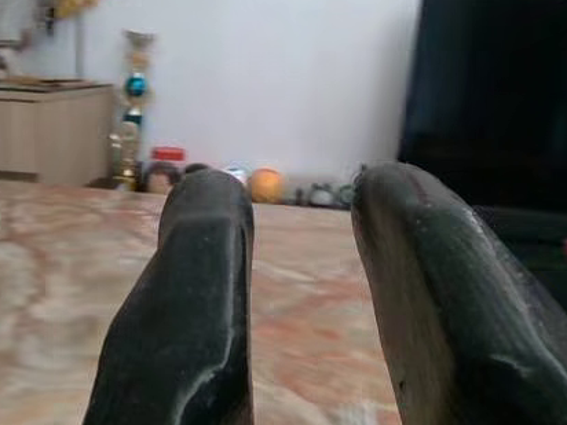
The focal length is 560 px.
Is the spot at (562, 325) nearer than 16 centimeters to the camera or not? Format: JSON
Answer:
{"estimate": true}
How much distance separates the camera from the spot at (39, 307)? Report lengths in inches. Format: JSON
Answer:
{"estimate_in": 19}
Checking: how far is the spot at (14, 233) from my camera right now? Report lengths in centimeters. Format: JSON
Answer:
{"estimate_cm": 67}
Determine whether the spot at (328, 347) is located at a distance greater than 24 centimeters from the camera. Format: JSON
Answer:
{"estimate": true}
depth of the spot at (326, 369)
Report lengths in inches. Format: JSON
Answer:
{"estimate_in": 17}
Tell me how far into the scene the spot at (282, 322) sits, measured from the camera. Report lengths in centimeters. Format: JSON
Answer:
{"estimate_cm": 51}
